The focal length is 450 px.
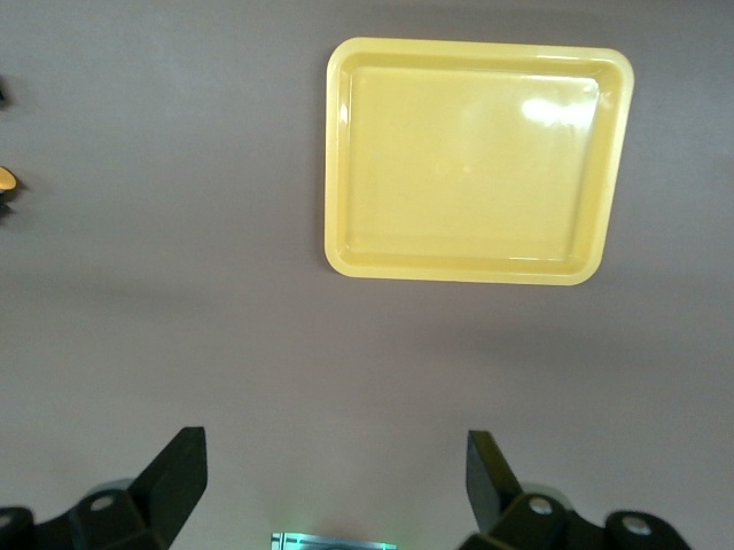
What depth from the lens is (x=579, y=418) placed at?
61.8 centimetres

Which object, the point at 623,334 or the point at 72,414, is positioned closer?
the point at 623,334

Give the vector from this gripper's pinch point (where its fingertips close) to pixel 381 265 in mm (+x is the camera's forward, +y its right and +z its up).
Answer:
(380, 25, 74)

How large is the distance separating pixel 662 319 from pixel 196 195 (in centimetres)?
61.7

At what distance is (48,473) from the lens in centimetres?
65.4

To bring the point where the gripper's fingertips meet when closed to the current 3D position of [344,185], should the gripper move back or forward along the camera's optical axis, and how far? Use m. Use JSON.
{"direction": "forward", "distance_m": 0.365}

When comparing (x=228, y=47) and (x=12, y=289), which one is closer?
(x=228, y=47)

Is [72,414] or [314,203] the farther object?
[72,414]

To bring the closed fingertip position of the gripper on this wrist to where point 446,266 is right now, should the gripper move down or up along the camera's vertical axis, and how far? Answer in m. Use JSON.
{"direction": "up", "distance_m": 0.073}

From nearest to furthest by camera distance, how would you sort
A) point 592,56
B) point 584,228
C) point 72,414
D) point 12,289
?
point 592,56 → point 584,228 → point 12,289 → point 72,414

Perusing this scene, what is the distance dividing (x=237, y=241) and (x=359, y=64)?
25.5 centimetres

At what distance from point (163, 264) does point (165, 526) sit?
499mm

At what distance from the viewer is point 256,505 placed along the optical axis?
66.5 centimetres

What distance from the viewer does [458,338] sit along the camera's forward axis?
23.16 inches

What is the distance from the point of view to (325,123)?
1.700 feet

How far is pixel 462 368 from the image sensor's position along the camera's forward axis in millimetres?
599

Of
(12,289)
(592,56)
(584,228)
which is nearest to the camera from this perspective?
(592,56)

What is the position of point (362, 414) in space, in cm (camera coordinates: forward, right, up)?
(62.0, -1.0, -19.2)

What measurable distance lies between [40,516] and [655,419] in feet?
3.024

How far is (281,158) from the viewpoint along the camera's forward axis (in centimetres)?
53.0

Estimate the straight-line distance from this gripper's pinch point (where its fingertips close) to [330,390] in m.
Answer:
0.459

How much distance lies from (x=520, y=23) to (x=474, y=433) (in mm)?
495

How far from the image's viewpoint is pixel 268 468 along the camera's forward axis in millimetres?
646

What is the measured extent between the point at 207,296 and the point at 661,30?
620 millimetres

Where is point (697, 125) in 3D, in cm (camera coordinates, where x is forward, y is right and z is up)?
(51.4, 38.4, 17.7)

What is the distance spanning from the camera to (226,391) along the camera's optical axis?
61.3 centimetres

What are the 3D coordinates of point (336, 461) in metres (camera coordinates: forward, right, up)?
(0.642, -0.048, -0.268)
